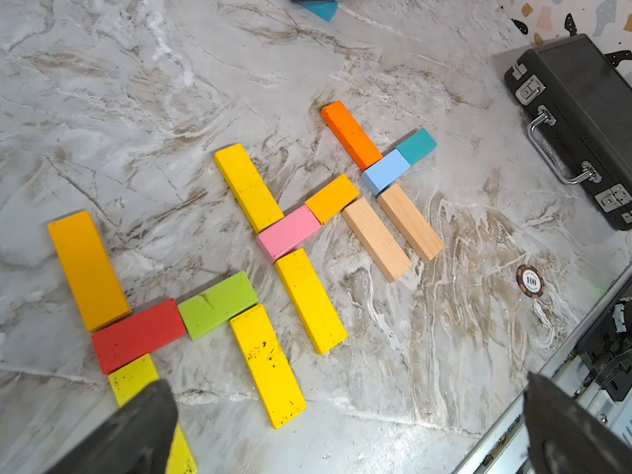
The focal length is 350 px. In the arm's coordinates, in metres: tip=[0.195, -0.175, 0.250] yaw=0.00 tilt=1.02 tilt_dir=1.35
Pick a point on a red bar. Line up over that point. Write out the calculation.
Red bar: pixel (153, 328)
Where the gripper would land: (249, 404)
Offset right in the picture ≈ -0.082 m
Offset up in the picture ≈ 0.049 m
Picture right, in the arm's axes = (cos(yaw), sin(yaw)) = (cos(0.00), sin(0.00)) = (1.000, 0.000)
Picture up, in the arm's axes = (-sin(yaw), cos(yaw)) = (0.000, 1.000)
Move = offset right * picture right + offset up * picture up = -0.082 * (1.000, 0.000) + 0.049 * (0.000, 1.000) = (-0.082, 0.049) m
Target = tip + move = (0.195, -0.175) + (-0.082, 0.049) = (0.113, -0.126) m
Length of the move = sqrt((-0.082)^2 + 0.049^2) = 0.096 m
Lined up before the move (within 0.02 m)? 0.096 >= 0.02, so no
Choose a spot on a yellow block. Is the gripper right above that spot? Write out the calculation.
Yellow block: pixel (268, 364)
Where the gripper would land: (249, 404)
Offset right in the picture ≈ 0.010 m
Offset up in the picture ≈ 0.027 m
Picture right, in the arm's axes = (cos(yaw), sin(yaw)) = (cos(0.00), sin(0.00)) = (1.000, 0.000)
Picture up, in the arm's axes = (-sin(yaw), cos(yaw)) = (0.000, 1.000)
Move = offset right * picture right + offset up * picture up = 0.010 * (1.000, 0.000) + 0.027 * (0.000, 1.000) = (0.010, 0.027) m
Target = tip + move = (0.195, -0.175) + (0.010, 0.027) = (0.205, -0.148) m
Length of the move = sqrt(0.010^2 + 0.027^2) = 0.029 m
Lined up (within 0.02 m)? 0.029 >= 0.02, so no
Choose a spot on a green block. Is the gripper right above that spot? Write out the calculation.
Green block: pixel (226, 299)
Where the gripper would land: (249, 404)
Offset right in the picture ≈ -0.031 m
Offset up in the picture ≈ 0.075 m
Picture right, in the arm's axes = (cos(yaw), sin(yaw)) = (cos(0.00), sin(0.00)) = (1.000, 0.000)
Picture up, in the arm's axes = (-sin(yaw), cos(yaw)) = (0.000, 1.000)
Move = offset right * picture right + offset up * picture up = -0.031 * (1.000, 0.000) + 0.075 * (0.000, 1.000) = (-0.031, 0.075) m
Target = tip + move = (0.195, -0.175) + (-0.031, 0.075) = (0.164, -0.100) m
Length of the move = sqrt((-0.031)^2 + 0.075^2) = 0.081 m
Lined up (within 0.02 m)? 0.081 >= 0.02, so no
